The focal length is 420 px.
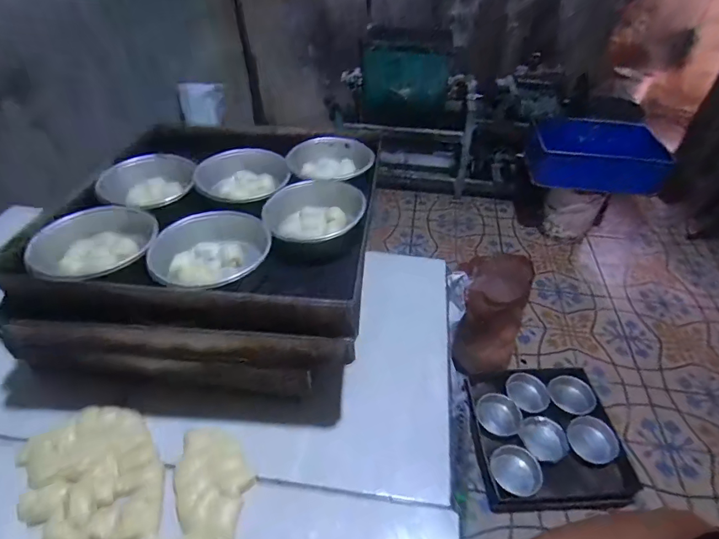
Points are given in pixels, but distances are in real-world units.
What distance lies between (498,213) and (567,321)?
0.822m

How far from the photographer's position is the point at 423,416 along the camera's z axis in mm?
654

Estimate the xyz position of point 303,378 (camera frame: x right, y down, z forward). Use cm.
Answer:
(-7.6, 14.9, 57.3)

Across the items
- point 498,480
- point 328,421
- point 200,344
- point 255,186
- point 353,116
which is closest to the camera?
point 200,344

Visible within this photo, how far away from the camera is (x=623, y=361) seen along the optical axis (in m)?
1.829

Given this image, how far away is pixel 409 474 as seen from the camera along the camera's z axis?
1.909 feet

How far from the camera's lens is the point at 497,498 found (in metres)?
1.350

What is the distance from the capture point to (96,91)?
1692 millimetres

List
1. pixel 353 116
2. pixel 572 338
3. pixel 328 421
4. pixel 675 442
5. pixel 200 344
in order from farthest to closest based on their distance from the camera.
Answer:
pixel 353 116 > pixel 572 338 > pixel 675 442 > pixel 328 421 > pixel 200 344

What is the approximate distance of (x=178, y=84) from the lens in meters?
2.111

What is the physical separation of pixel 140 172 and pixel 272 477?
21.35 inches

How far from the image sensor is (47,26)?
4.671 feet

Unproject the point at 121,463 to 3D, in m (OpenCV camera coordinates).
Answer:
(-0.321, 0.262, 0.569)

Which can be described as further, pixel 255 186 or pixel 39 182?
pixel 39 182

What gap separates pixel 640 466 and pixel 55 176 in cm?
235.7

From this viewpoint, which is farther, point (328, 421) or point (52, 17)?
point (52, 17)

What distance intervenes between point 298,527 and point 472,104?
7.908 ft

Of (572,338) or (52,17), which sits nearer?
(52,17)

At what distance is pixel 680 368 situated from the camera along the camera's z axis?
178.7 centimetres

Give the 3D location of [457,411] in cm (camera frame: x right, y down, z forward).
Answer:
(35.0, 50.2, 146.6)

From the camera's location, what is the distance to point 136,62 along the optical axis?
1884 millimetres

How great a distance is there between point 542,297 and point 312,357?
73.94 inches

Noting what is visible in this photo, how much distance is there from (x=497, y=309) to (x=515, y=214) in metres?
1.101
